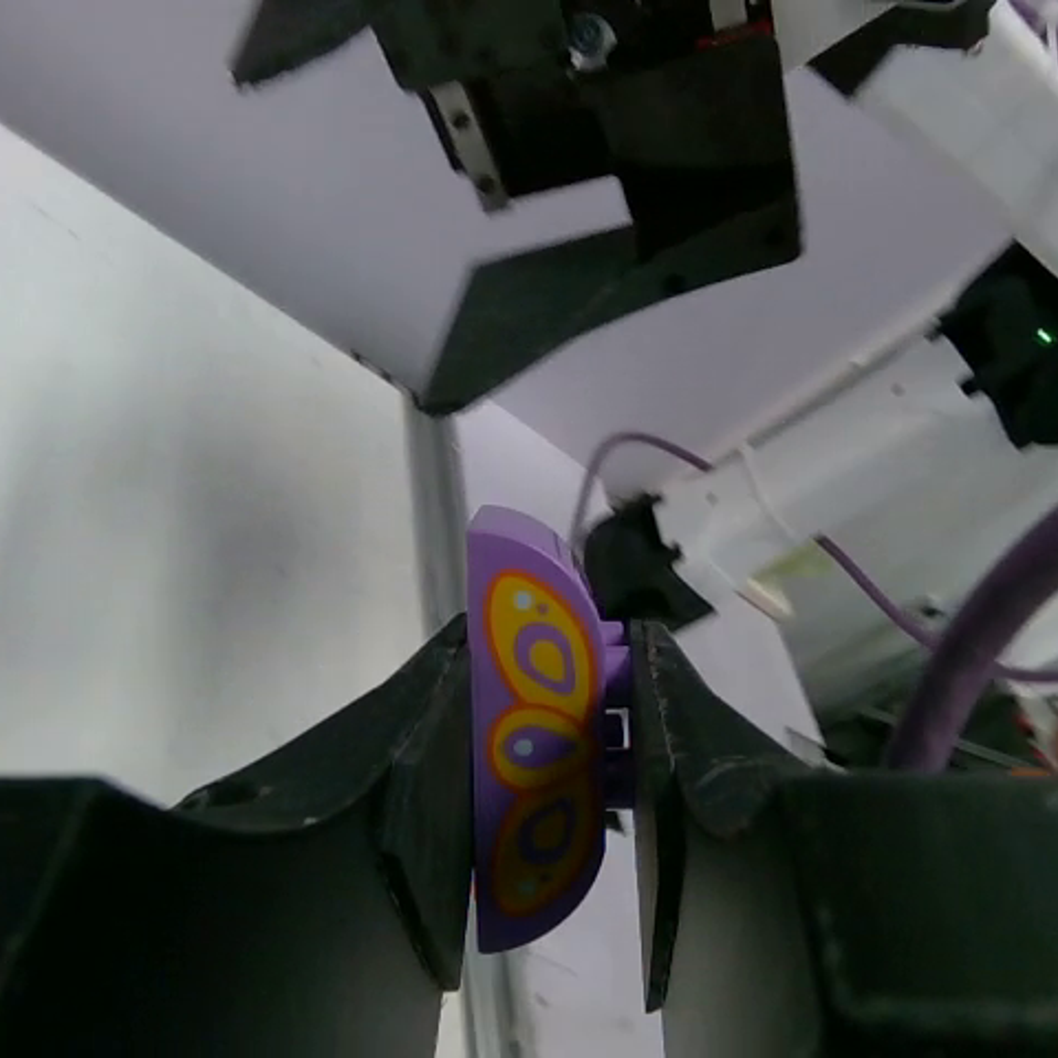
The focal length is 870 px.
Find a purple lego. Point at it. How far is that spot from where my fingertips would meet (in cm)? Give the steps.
Where the fingertips would meet: pixel (558, 635), depth ≈ 14.9 cm
Purple lego: pixel (549, 662), depth ≈ 12.3 cm
Forward = object depth - fingertip depth = 12.3 - 14.9 = -2.6 cm
Right of the fingertips ≈ 0.0 cm
Down from the fingertips ≈ 0.1 cm
Total distance = sqrt(forward^2 + right^2 + down^2) = sqrt((-2.6)^2 + 0.0^2 + 0.1^2) = 2.6 cm
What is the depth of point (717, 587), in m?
0.515
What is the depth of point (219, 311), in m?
0.548
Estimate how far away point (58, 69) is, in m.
0.515
